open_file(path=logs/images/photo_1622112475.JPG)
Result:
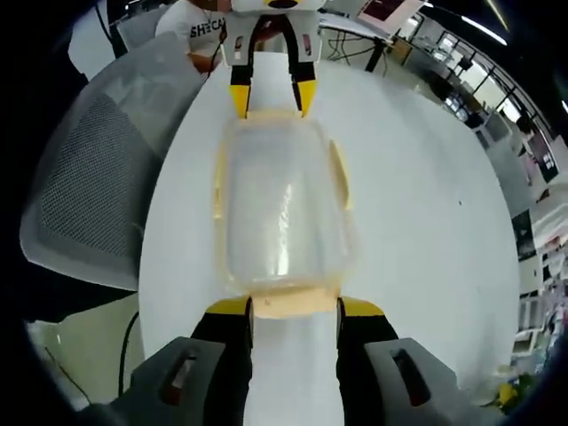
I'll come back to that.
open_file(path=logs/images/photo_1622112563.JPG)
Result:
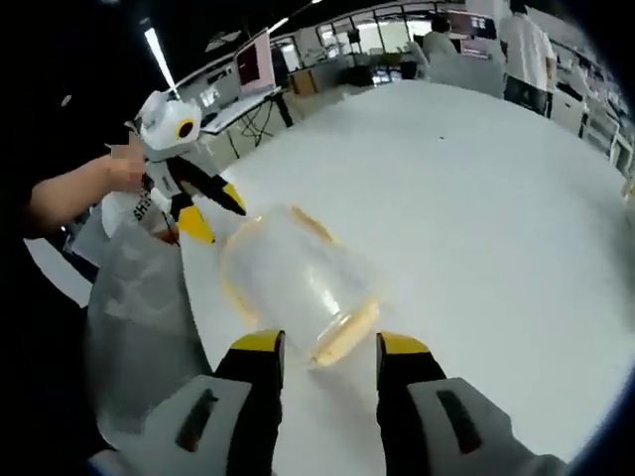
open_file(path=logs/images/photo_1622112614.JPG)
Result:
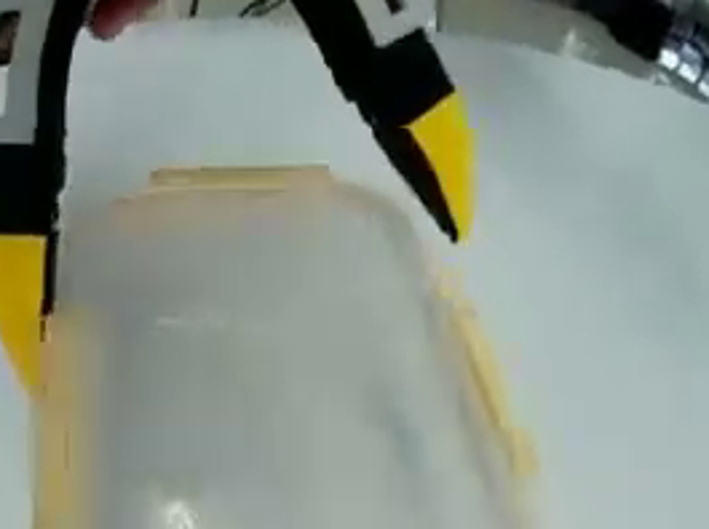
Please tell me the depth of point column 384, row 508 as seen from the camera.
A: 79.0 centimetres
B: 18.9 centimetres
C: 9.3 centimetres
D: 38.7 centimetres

B

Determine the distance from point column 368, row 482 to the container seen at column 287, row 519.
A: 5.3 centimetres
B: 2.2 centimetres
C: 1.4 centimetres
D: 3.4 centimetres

D

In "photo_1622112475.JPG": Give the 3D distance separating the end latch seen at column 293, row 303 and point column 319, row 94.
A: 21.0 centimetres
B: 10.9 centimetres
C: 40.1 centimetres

C

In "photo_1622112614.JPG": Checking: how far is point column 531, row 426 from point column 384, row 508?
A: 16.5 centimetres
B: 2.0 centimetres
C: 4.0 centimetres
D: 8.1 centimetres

D

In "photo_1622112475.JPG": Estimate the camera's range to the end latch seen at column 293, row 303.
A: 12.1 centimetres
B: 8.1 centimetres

A

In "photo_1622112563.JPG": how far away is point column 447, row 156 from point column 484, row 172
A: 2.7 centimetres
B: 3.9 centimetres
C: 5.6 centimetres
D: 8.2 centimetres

D

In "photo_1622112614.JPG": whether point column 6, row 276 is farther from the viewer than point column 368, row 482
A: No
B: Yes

A

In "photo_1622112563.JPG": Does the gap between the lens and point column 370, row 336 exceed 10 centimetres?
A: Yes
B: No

A

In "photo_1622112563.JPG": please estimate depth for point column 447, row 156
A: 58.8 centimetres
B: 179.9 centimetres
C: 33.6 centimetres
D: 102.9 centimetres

C

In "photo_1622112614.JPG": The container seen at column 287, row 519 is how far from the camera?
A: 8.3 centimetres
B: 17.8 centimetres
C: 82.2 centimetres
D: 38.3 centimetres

B

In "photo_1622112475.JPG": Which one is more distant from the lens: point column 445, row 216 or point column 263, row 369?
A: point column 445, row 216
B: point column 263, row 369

A

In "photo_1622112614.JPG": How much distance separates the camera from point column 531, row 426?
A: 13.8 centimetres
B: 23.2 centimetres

B

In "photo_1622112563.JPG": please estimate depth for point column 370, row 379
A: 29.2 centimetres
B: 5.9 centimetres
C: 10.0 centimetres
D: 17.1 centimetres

D

